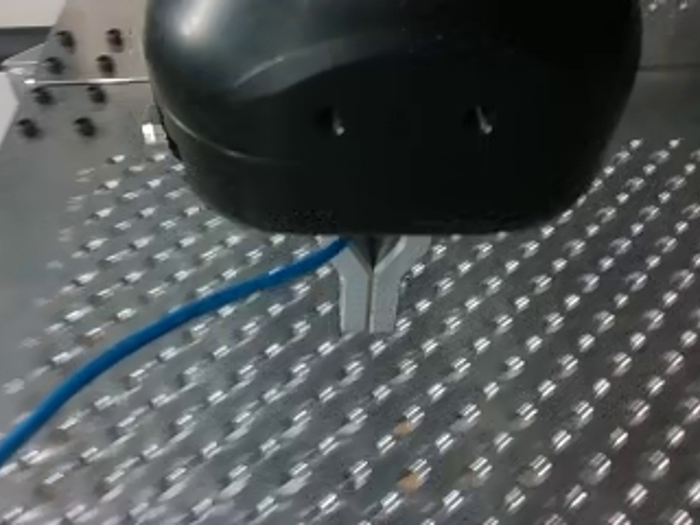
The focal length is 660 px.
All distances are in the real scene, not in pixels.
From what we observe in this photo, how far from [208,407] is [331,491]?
0.175ft

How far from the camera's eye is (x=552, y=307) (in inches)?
10.66

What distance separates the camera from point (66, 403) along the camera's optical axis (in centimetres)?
23.4

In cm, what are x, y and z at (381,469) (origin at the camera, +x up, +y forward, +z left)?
(-6.9, 22.1, -1.1)

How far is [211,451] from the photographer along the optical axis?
223 millimetres

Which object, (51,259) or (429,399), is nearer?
(429,399)

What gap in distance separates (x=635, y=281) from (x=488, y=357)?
77 mm

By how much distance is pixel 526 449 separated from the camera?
228mm

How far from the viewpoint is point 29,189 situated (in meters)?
0.31

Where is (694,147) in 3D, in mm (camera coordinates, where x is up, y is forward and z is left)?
(57, 344, -172)

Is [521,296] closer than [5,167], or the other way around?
[521,296]

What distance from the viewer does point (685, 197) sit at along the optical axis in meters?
0.32

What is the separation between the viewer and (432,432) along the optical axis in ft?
0.76

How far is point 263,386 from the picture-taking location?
0.792 ft

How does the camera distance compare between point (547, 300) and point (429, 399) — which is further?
point (547, 300)

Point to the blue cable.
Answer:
(121,342)

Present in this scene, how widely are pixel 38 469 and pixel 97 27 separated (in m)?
0.30

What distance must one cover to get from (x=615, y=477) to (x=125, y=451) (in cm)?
16.4
